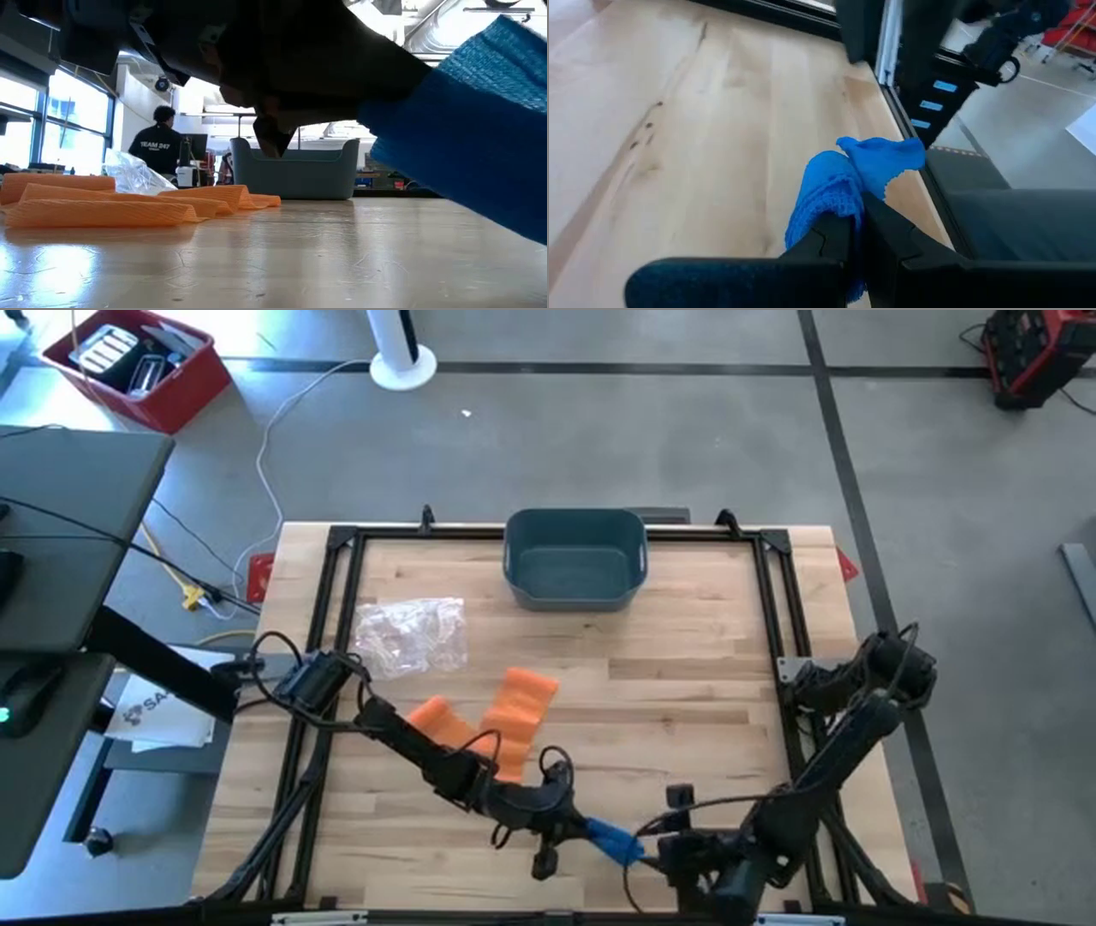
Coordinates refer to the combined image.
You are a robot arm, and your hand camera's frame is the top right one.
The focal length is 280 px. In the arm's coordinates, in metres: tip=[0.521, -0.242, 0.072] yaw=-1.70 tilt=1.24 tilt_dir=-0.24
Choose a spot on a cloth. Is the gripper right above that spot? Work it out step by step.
Cloth: pixel (840, 188)
Going straight down, the gripper lands at: (849, 204)
Offset right in the picture ~ -0.010 m
Offset up in the picture ~ -0.007 m (measured parallel to the ground, though from here the point appears above the landing spot)
Picture right, in the arm's axes = (cos(yaw), sin(yaw)) = (cos(-1.70), sin(-1.70)) = (-0.129, -0.992)
Picture up, in the arm's axes = (-sin(yaw), cos(yaw)) = (0.992, -0.129)
Move = offset right * picture right + offset up * picture up = -0.010 * (-0.129, -0.992) + (-0.007) * (0.992, -0.129) = (-0.006, 0.011) m
Target = tip + move = (0.521, -0.242) + (-0.006, 0.011) = (0.515, -0.231) m
Distance to move = sqrt((-0.006)**2 + 0.011**2) = 0.013 m
Lined up (within 0.02 m)? 0.013 < 0.02, so yes
